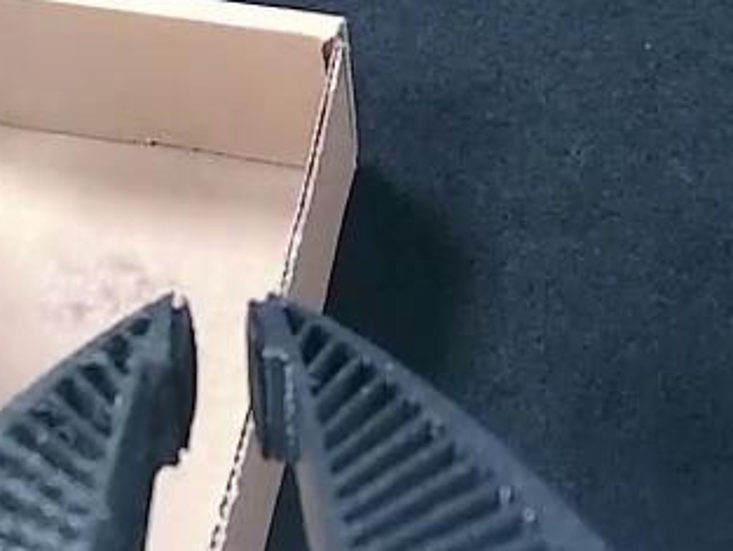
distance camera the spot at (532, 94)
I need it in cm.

About 25 cm

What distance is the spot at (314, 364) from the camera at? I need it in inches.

About 5 in

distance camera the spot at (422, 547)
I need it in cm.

About 9 cm

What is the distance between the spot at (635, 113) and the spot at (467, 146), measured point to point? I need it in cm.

About 4 cm

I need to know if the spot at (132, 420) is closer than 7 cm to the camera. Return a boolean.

False

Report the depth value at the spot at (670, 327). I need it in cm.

About 22 cm

